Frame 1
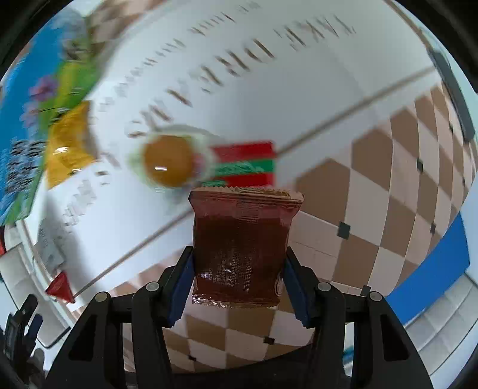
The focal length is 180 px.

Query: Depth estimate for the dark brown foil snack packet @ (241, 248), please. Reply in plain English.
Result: It's about 4.0 in away.
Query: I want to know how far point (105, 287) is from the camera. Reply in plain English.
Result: 7.1 in or so.
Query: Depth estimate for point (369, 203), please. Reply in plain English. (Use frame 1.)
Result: Estimated at 5.4 in.
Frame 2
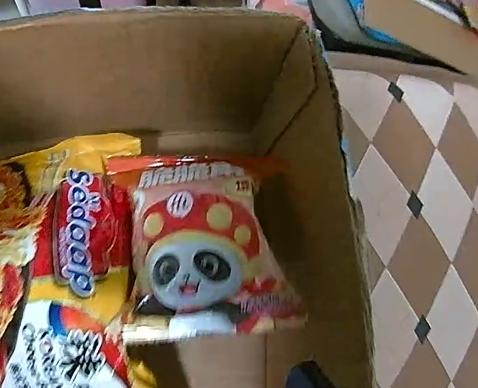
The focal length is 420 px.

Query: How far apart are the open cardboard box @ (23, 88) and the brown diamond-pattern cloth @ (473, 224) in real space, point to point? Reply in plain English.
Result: The distance is about 12.1 in.
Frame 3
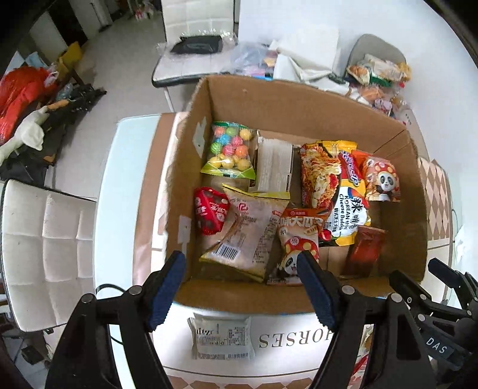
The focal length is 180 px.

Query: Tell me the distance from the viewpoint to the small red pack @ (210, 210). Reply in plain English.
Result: It's about 8.5 in away.
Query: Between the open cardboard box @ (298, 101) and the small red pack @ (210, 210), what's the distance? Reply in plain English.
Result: Somewhere around 7.3 in.
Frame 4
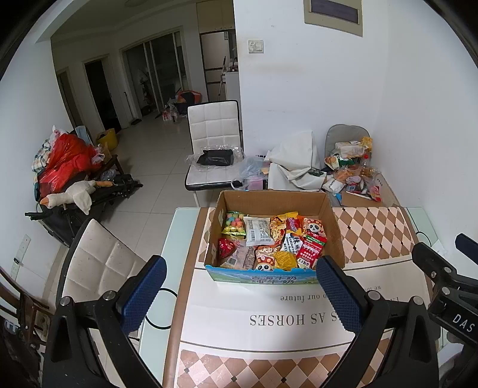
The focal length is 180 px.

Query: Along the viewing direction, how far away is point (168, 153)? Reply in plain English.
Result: Approximately 91.6 in.
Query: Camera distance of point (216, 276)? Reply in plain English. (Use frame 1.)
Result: I'd say 4.1 in.
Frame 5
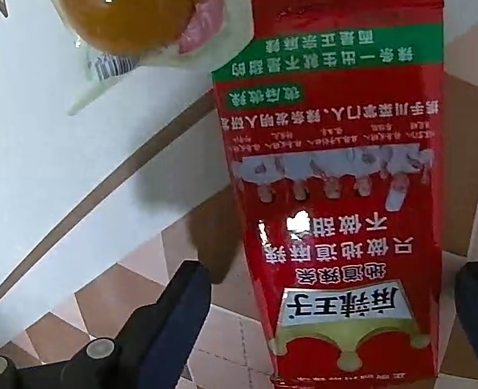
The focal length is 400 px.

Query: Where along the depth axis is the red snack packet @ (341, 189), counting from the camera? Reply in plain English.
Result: It's roughly 4.0 in from the lens.
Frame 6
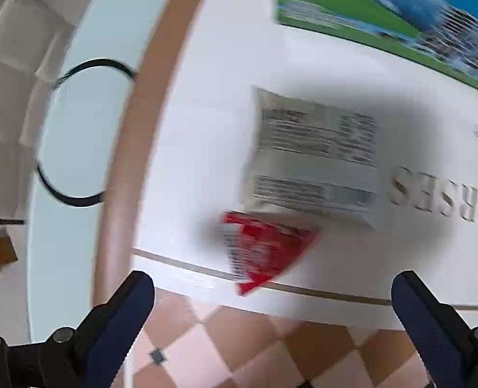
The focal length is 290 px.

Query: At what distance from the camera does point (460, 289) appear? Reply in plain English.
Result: Approximately 7.1 in.
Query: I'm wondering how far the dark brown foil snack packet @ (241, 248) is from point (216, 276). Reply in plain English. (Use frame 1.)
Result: I get 0.9 in.
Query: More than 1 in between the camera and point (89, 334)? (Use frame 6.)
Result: yes
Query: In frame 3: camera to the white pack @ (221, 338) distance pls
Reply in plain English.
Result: 8.4 in, roughly.
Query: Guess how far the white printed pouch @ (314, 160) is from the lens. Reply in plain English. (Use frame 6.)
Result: 7.8 in or so.
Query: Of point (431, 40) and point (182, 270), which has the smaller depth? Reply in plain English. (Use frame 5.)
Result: Point (431, 40), I think.
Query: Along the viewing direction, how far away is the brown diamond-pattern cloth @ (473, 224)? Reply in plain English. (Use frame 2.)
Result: 11.2 in, roughly.
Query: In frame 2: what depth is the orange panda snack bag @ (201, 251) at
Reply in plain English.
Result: Depth: 6.6 in.
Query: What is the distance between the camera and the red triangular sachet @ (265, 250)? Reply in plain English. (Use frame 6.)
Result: It's roughly 7.5 in from the lens.
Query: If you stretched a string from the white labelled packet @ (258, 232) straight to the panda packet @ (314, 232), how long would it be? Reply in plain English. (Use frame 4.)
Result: approx 6.4 in
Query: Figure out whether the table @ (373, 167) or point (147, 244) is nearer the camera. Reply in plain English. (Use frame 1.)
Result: The table @ (373, 167) is in front.
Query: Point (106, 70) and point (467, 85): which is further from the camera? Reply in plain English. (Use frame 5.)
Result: Probably point (106, 70).
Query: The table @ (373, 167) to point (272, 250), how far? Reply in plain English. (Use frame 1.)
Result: It comes to 4.7 in.
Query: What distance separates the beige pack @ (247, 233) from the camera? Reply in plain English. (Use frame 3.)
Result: About 7.8 in.
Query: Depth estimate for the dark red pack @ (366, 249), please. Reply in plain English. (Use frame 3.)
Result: I'd say 8.9 in.
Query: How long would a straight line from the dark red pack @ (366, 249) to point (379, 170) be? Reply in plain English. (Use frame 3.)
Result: The distance is about 4.8 in.
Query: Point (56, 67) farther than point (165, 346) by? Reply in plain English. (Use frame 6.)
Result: Just about 8.8 in.
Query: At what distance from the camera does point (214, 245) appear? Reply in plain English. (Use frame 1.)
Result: Maybe 4.1 in.
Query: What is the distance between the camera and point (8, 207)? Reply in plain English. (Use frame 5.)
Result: I'd estimate 5.9 in.
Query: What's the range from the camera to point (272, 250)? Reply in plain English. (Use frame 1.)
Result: 3.9 in from the camera.
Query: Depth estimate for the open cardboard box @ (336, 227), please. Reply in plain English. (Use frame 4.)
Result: About 17.6 in from the camera.
